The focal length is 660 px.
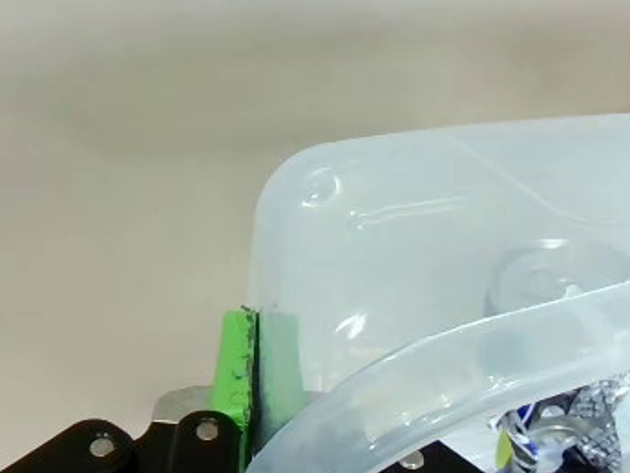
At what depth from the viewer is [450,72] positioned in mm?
361

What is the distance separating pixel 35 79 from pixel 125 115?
4.9cm

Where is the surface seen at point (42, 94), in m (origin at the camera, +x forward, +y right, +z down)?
(0.301, -0.133, -0.070)

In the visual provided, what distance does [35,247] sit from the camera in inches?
13.17

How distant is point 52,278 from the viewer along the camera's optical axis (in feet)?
1.13

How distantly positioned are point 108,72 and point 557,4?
261 millimetres

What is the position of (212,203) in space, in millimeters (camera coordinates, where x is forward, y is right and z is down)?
(354, -55, -18)

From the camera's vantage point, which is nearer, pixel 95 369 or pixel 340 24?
pixel 340 24

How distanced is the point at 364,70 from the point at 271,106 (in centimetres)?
5.4

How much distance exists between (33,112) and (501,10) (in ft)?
0.85

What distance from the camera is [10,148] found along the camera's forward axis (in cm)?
30.7

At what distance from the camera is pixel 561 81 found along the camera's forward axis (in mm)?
386

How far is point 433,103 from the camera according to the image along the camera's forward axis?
1.203 feet

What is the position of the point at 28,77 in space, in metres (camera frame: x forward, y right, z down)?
(0.295, -0.139, -0.077)

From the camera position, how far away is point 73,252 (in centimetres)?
34.3

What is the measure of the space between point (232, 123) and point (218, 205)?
0.153 feet

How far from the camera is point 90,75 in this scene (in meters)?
0.30

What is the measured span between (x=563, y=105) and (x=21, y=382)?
0.38 meters

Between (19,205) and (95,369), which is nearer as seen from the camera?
(19,205)

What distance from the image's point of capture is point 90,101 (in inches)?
12.19
